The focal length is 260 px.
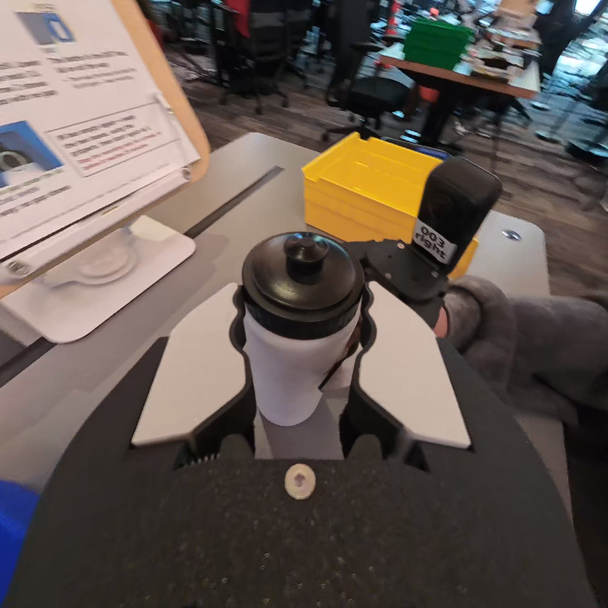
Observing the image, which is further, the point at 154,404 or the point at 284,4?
the point at 284,4

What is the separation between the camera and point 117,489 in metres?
0.05

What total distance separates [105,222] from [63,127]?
0.291 ft

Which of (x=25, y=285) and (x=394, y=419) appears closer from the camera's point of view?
(x=394, y=419)

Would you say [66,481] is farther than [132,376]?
No

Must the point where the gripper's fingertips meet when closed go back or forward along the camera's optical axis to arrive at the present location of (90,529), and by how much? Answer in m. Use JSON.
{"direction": "back", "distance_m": 0.097}

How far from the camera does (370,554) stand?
0.04m

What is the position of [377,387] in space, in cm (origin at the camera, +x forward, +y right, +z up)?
(7.2, 2.1, -2.4)

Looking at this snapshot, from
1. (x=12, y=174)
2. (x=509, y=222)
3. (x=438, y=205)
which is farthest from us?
(x=509, y=222)

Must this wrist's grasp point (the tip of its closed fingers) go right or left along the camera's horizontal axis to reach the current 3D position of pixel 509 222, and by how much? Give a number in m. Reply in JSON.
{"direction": "right", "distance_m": 0.450}

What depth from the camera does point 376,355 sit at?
8.2 centimetres

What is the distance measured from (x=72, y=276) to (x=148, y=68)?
281mm

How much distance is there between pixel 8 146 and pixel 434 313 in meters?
0.37

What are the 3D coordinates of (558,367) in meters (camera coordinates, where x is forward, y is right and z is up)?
(0.305, 0.304, -0.076)

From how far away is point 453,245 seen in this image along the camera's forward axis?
0.19 m

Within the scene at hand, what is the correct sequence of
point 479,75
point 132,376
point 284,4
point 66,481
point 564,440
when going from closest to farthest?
point 66,481 < point 132,376 < point 564,440 < point 479,75 < point 284,4

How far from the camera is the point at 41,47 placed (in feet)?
0.72

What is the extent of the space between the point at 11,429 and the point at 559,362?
597 millimetres

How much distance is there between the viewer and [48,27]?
8.80 inches

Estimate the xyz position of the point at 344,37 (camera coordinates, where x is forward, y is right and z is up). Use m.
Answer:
(1.508, 0.241, 1.576)

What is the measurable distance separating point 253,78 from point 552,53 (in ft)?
9.00

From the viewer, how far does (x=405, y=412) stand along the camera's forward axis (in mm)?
65

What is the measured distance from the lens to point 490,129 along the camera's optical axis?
2.82 metres

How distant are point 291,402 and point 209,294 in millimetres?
238

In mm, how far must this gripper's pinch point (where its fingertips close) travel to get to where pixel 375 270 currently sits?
99

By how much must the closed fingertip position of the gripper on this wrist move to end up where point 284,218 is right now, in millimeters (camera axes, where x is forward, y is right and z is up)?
(351, -36, 155)

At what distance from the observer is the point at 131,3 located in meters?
0.27
